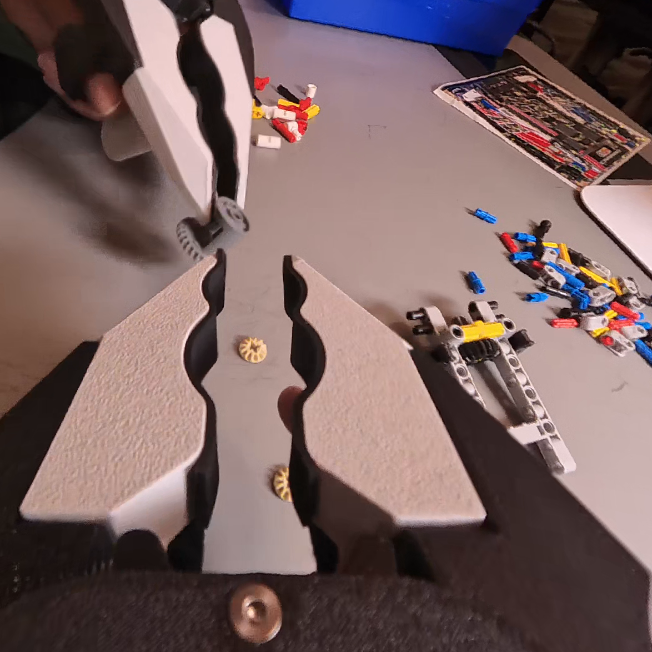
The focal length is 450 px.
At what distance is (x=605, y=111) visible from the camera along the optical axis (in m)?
0.548

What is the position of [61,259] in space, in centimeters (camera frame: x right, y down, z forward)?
(-12.8, -3.2, 19.5)

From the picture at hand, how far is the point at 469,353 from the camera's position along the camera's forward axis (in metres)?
0.227

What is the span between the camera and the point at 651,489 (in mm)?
241

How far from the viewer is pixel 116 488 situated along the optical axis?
2.51 inches

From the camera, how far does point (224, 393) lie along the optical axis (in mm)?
188

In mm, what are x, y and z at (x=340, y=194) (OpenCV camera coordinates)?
(6, -89, 297)

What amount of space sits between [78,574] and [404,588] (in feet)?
0.131

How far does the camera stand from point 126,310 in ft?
0.633

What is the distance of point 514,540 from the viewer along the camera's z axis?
0.220ft

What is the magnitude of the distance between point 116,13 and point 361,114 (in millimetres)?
249

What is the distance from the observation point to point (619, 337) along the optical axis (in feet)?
0.948

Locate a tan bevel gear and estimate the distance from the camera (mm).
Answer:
(252,349), 205 mm

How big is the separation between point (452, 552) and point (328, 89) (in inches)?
15.50
